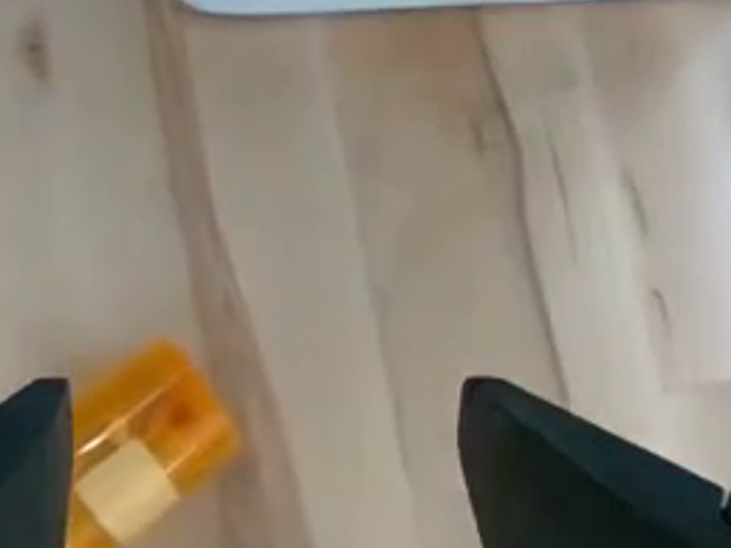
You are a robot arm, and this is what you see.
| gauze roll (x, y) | Not found |
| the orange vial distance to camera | 0.23 m |
